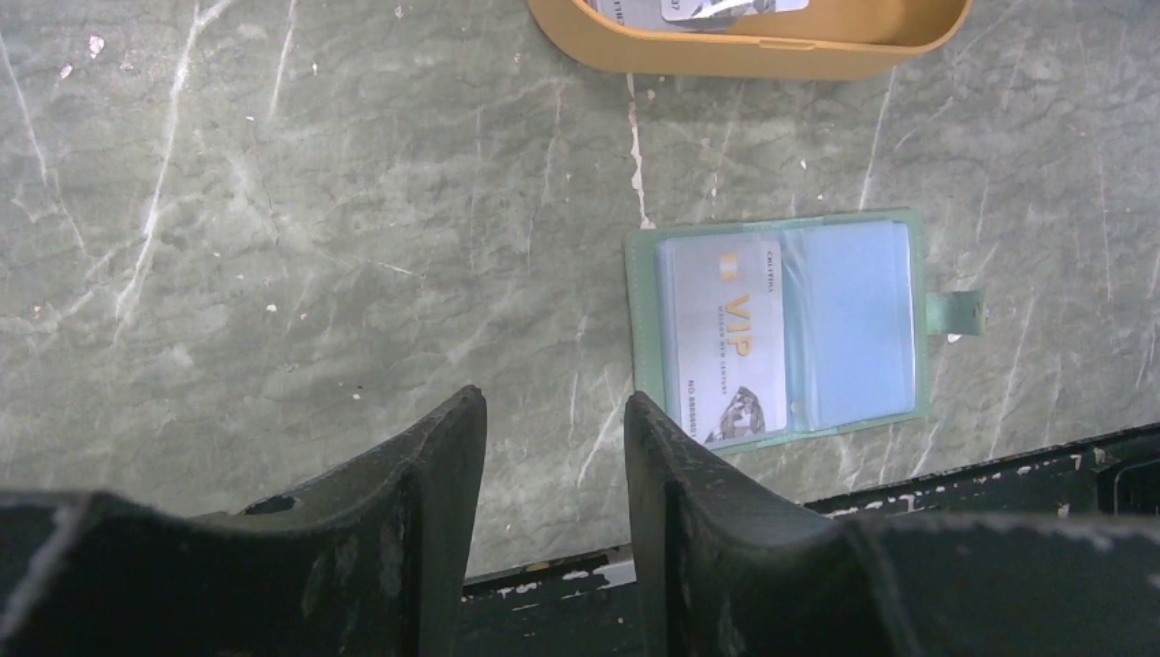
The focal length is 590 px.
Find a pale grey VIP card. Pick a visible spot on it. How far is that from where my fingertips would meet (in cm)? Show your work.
Where the fingertips would meet: pixel (554, 401), depth ≈ 14.9 cm
Pale grey VIP card: pixel (727, 318), depth ≈ 25.6 cm
Forward = object depth - fingertip depth = 25.6 - 14.9 = 10.7 cm
Right of the fingertips ≈ 7.0 cm
Down from the fingertips ≈ -2.3 cm
Total distance = √(forward² + right² + down²) = √(10.7² + 7.0² + (-2.3)²) = 13.0 cm
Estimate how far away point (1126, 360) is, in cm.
34.7
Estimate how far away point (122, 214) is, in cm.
20.1
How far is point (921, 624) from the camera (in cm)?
3.1
